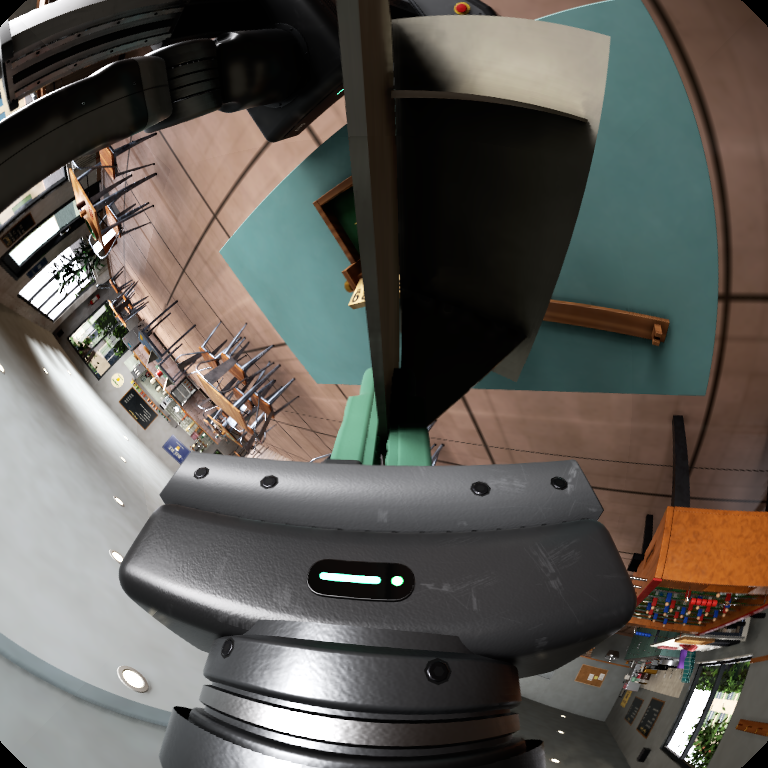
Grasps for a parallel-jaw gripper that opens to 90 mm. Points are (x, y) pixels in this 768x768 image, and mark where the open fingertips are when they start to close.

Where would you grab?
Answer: [[443, 121], [456, 70]]

